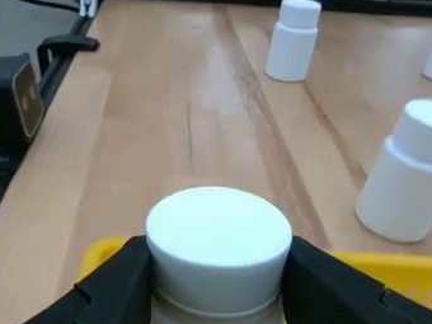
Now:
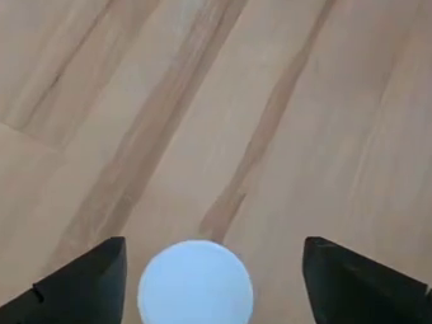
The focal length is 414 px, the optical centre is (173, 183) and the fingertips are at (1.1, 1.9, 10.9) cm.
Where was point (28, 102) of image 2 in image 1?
[183, 161]
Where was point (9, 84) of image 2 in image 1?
[160, 157]
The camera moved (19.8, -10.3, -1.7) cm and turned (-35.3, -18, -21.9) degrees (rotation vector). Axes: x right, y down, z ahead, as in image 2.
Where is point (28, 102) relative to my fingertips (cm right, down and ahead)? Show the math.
Same point in image 1: (183, 161)
Lens distortion: small
Corrected for the turn = (183, 161) rotated by (35.3, 18, 21.9) degrees = (414, -113)
Shift in x = 414 - 28 = 386 px
Pixels from centre = 414 - 173 = 241 px
Depth = (focal length * move right - pixels from centre * move ahead) / shift = (414 * 19.8 - 241 * (-1.7)) / 386 = (8197.2 - (-409.7)) / 386 = 8606.9 / 386 = 22.3 cm
Right of the camera = (x - centre x) * depth / focal length = (28 - 173) * 22.3 / 414 = -7.8 cm
Down from the camera = (y - centre y) * depth / focal length = (102 - 183) * 22.3 / 414 = -4.4 cm
From the fingertips = (right, down, depth) - fingertips = (-7.8, -4.4, 22.3) - (1.1, 1.9, 10.9) = (-8.9, -6.3, 11.4) cm
Would closing now pinch that exact spot? no
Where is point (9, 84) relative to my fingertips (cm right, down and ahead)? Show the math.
Same point in image 1: (160, 157)
Lens distortion: small
Corrected for the turn = (160, 157) rotated by (35.3, 18, 21.9) degrees = (387, -129)
Shift in x = 387 - 9 = 378 px
Pixels from centre = 387 - 173 = 214 px
Depth = (focal length * move right - pixels from centre * move ahead) / shift = (414 * 19.8 - 214 * (-1.7)) / 378 = (8197.2 - (-363.8)) / 378 = 8561 / 378 = 22.6 cm
Right of the camera = (x - centre x) * depth / focal length = (9 - 173) * 22.6 / 414 = -9.0 cm
Down from the camera = (y - centre y) * depth / focal length = (84 - 183) * 22.6 / 414 = -5.4 cm
From the fingertips = (right, down, depth) - fingertips = (-9.0, -5.4, 22.6) - (1.1, 1.9, 10.9) = (-10.1, -7.3, 11.7) cm
Would closing now pinch that exact spot? no
